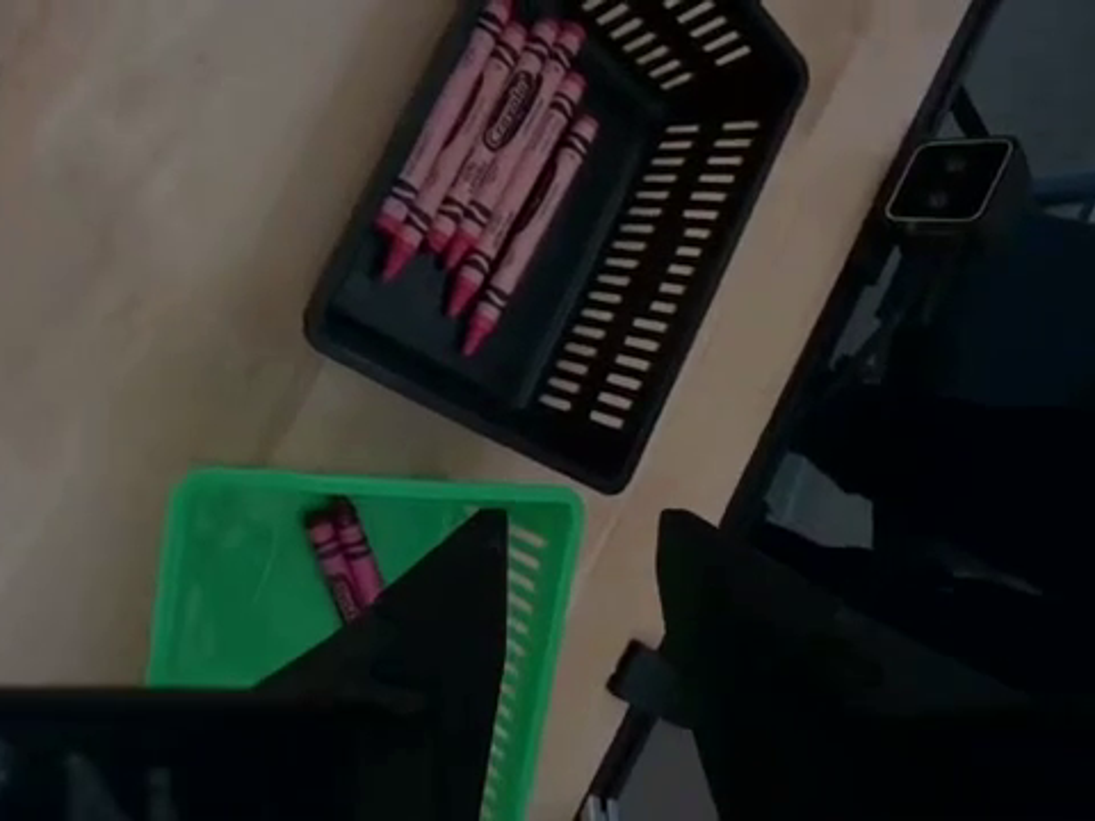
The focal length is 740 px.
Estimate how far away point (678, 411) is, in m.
0.312
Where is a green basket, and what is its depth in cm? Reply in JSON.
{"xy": [245, 603], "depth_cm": 22.8}
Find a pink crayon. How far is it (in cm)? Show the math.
Location: (578, 140)
Opposite edges: (465, 355), (590, 117)
Size in the image = √((590 - 465)² + (355 - 117)²) = 269 px
Actual size ≈ 9.2 cm
Depth = focal length × actual size / size in the image = 740 × 9.2 / 269 = 25.3 cm
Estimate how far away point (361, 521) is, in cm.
24.3
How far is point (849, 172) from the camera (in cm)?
33.9
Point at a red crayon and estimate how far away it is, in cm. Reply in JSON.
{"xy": [407, 240], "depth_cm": 22.4}
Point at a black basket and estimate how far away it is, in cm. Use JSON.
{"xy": [690, 64], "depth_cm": 25.1}
